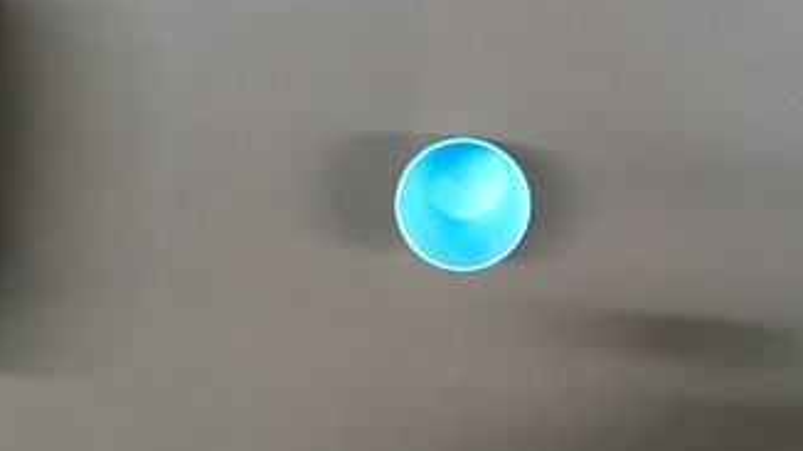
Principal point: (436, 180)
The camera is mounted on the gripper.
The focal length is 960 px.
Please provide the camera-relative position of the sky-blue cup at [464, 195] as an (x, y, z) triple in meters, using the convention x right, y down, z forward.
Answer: (0.018, 0.010, 0.621)
